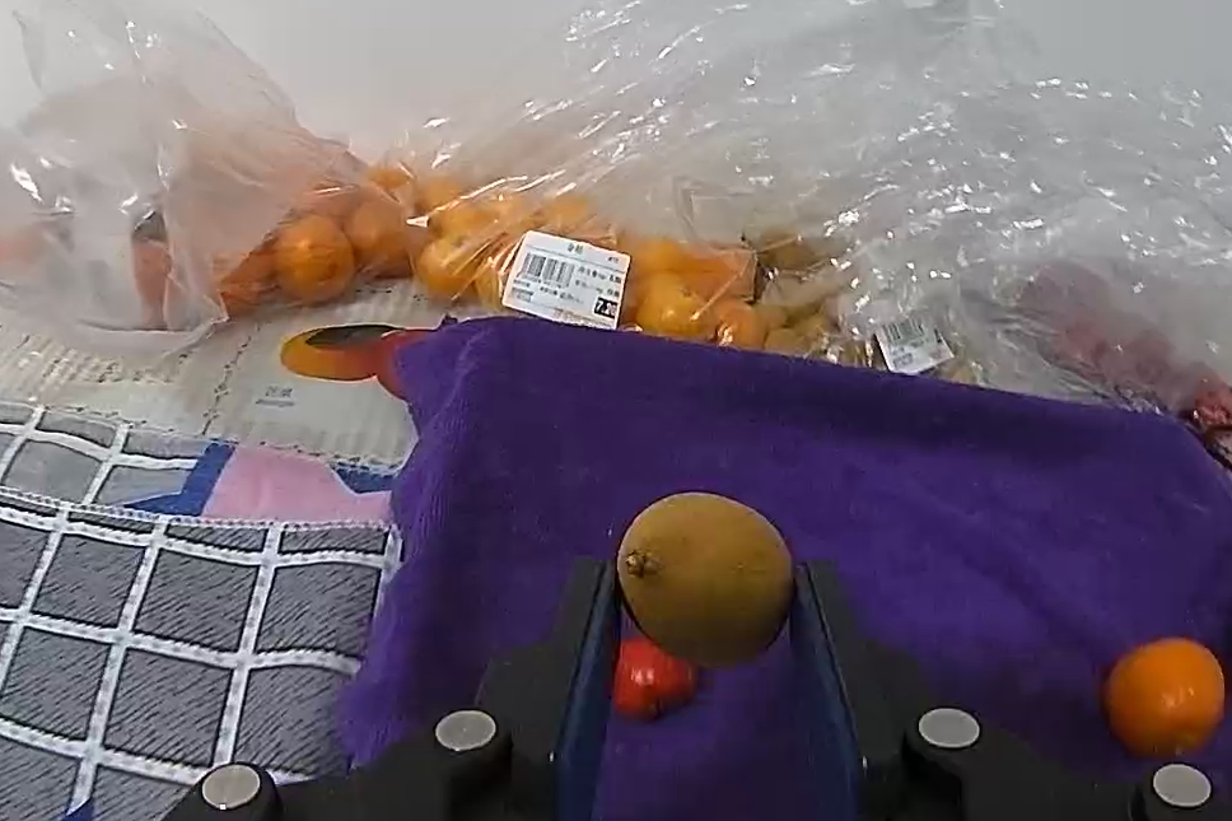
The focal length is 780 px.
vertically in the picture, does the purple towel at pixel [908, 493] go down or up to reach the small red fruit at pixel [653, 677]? down
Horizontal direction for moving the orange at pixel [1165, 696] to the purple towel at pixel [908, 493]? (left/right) left
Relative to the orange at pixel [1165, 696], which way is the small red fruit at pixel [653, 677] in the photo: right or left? left
